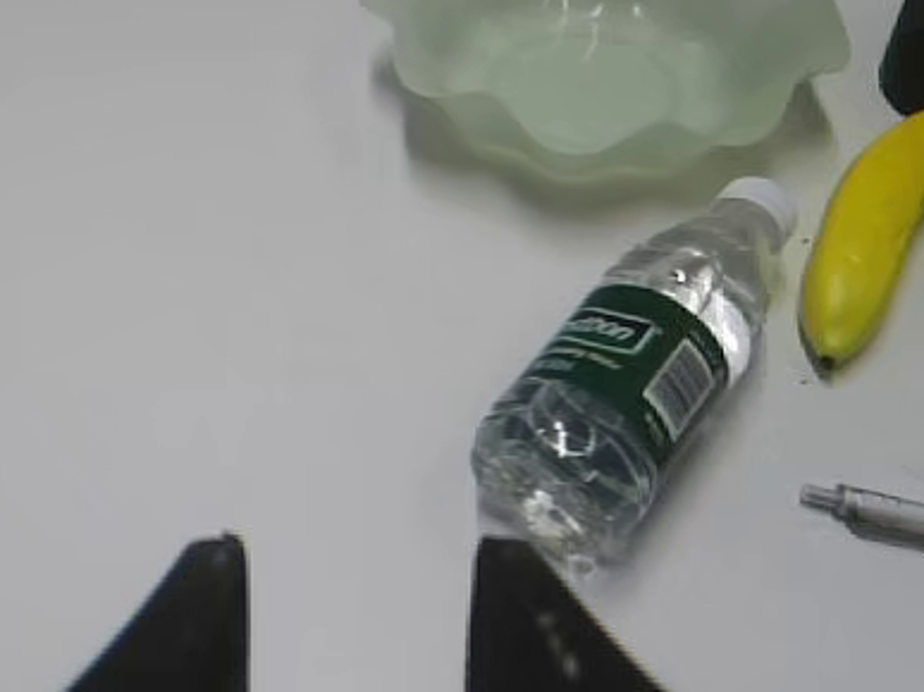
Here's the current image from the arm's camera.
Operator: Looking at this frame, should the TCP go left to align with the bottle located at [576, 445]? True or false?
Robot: false
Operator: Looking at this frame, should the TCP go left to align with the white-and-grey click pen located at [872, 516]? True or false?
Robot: false
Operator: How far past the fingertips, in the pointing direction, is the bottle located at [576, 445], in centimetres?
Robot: 23.0
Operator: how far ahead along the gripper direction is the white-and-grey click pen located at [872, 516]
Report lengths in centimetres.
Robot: 25.0
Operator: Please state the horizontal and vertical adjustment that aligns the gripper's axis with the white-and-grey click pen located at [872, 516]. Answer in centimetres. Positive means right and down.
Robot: [17.9, 13.5]
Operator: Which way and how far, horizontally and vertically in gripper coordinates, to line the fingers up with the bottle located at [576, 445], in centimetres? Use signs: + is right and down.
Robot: [7.3, 9.8]
